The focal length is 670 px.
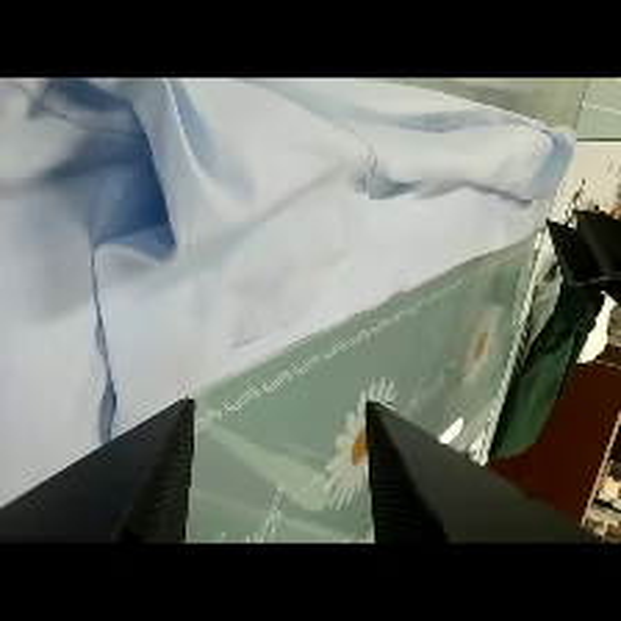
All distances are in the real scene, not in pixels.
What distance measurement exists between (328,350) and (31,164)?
27.2 centimetres

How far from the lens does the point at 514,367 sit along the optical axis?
3.359 ft

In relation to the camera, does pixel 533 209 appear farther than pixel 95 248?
Yes

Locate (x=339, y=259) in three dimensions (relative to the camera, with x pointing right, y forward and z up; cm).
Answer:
(3.2, 42.3, 3.9)

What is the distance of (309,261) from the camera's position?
0.39 metres

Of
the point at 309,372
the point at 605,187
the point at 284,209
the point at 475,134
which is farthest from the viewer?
the point at 605,187

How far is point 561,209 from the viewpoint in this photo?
94.2cm

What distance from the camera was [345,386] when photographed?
50.0cm

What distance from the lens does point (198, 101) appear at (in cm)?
27.2

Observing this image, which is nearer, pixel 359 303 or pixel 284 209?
pixel 284 209

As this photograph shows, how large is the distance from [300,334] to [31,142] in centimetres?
22.8

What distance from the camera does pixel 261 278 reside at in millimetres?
356

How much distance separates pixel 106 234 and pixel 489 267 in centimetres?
55.0

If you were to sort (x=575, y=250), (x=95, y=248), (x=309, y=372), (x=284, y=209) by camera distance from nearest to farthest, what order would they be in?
1. (x=95, y=248)
2. (x=284, y=209)
3. (x=309, y=372)
4. (x=575, y=250)

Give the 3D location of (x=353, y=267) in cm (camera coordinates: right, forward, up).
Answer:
(4.3, 44.4, 3.5)

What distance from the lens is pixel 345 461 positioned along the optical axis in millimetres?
550

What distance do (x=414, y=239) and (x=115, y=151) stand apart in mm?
316

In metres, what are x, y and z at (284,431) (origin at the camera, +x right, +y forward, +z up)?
(-0.003, 0.438, -0.073)

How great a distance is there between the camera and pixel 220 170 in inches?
11.74

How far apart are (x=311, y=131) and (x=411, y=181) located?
0.15 metres

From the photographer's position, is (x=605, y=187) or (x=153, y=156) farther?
(x=605, y=187)

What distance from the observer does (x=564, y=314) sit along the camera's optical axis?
107.5cm

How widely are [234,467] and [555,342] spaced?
826 millimetres
